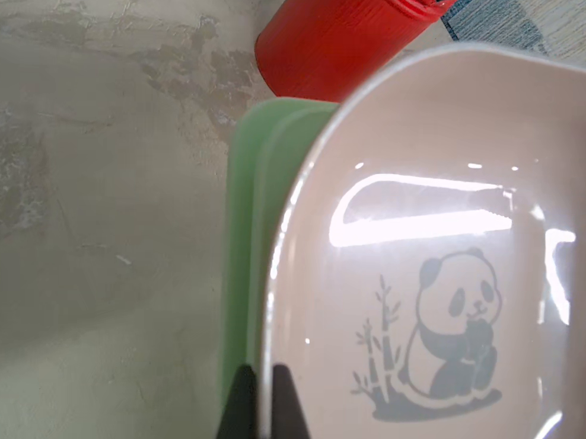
front-most of the spot at <377, 410>, the spot at <172, 303>:
spot at <377, 410>
estimated depth of the spot at <58, 151> (centimeters):
23
the spot at <558, 35> / the spot at <161, 385> distance (centimeters):
76
viewer distance to the spot at <558, 35> (centimeters):
66
the spot at <378, 384> z distance from camera (centimeters):
14
lens-to-spot at <459, 175> distance (centimeters):
14
